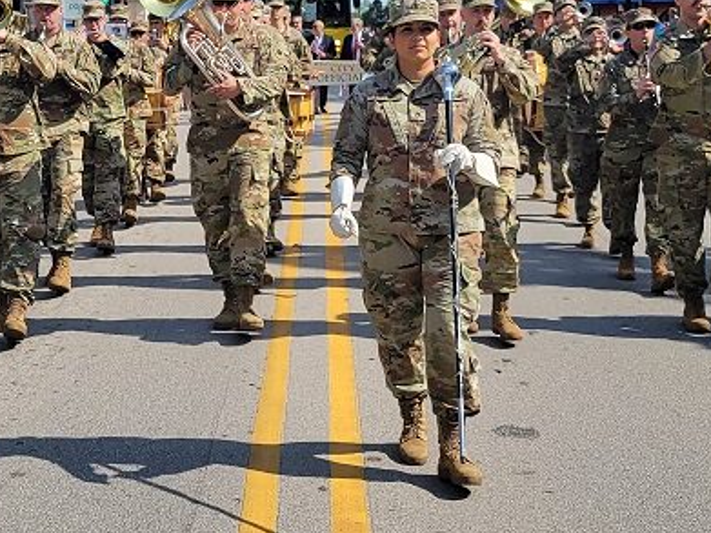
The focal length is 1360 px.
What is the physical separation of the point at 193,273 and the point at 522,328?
2954 millimetres

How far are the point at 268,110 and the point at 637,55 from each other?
2867mm

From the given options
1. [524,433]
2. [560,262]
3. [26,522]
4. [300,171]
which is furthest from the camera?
[300,171]

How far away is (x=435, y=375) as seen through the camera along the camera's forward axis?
17.8 feet

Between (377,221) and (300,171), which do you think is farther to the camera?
(300,171)

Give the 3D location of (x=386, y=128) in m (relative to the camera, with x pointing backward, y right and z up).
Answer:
(-5.67, 0.13, 0.58)

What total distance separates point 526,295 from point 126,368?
10.3 ft

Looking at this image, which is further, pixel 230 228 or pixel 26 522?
pixel 230 228

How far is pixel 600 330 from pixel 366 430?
2.56 m

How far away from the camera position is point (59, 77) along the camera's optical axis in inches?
335

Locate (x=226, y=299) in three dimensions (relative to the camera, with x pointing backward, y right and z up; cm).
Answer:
(-819, -78, -19)

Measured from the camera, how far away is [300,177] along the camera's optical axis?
1616 centimetres

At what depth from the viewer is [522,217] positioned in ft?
42.7

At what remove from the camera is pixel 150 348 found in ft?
25.4

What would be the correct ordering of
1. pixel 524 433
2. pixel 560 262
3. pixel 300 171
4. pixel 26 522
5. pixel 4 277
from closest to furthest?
pixel 26 522, pixel 524 433, pixel 4 277, pixel 560 262, pixel 300 171

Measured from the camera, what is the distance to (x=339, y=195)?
5.16 metres

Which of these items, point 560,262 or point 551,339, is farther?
point 560,262

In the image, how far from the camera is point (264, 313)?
8.62m

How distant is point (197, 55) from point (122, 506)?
154 inches

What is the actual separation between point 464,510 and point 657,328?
11.4 ft

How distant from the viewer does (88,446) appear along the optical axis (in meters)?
5.85

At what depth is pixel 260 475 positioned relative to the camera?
216 inches

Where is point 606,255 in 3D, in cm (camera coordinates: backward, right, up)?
(-1096, 195, 10)
